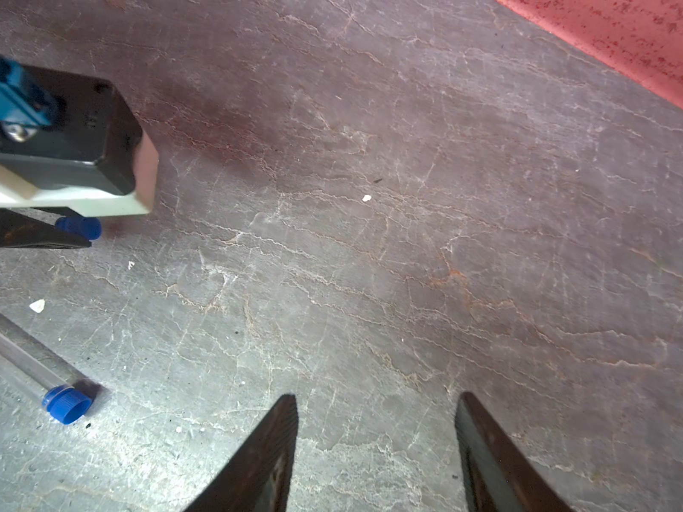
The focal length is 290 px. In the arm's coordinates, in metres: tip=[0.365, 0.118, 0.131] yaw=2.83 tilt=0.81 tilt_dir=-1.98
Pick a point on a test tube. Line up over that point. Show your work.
Test tube: at (46, 381)
Where the gripper would land: (357, 387)
Gap right in the image ≈ -0.199 m
Gap up in the image ≈ 0.003 m
Image right, in the arm's axes = (cos(yaw), sin(yaw)) = (cos(2.83), sin(2.83)) = (-0.952, 0.307)
Image up, in the arm's axes = (-sin(yaw), cos(yaw)) = (-0.307, -0.952)
Move = gap right * image right + gap up * image up = -0.199 * (-0.952, 0.307) + 0.003 * (-0.307, -0.952) = (0.189, -0.064) m
Target = tip + move = (0.365, 0.118) + (0.189, -0.064) = (0.554, 0.054) m
Distance to move = sqrt(0.189^2 + (-0.064)^2) = 0.200 m
Lined up already (within 0.02 m)? 0.200 >= 0.02, so no
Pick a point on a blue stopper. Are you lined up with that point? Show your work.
Blue stopper: at (66, 404)
Where the gripper would land: (357, 387)
Gap right in the image ≈ -0.175 m
Gap up in the image ≈ -0.008 m
Image right, in the arm's axes = (cos(yaw), sin(yaw)) = (cos(2.83), sin(2.83)) = (-0.952, 0.307)
Image up, in the arm's axes = (-sin(yaw), cos(yaw)) = (-0.307, -0.952)
Move = gap right * image right + gap up * image up = -0.175 * (-0.952, 0.307) + (-0.008) * (-0.307, -0.952) = (0.169, -0.046) m
Target = tip + move = (0.365, 0.118) + (0.169, -0.046) = (0.534, 0.072) m
Distance to move = sqrt(0.169^2 + (-0.046)^2) = 0.175 m
Lined up (within 0.02 m)? 0.175 >= 0.02, so no
